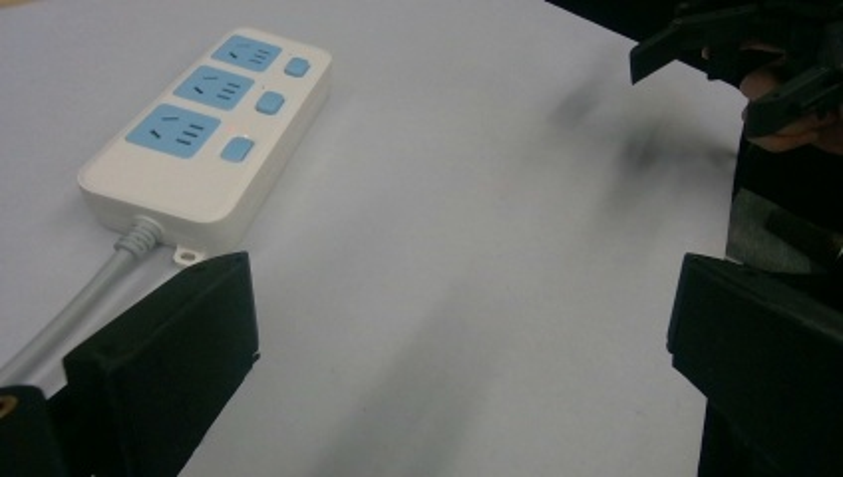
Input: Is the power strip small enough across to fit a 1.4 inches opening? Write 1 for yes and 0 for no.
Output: 0
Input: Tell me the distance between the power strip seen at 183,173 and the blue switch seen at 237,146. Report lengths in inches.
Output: 1.2
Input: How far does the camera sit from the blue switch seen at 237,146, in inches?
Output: 8.8
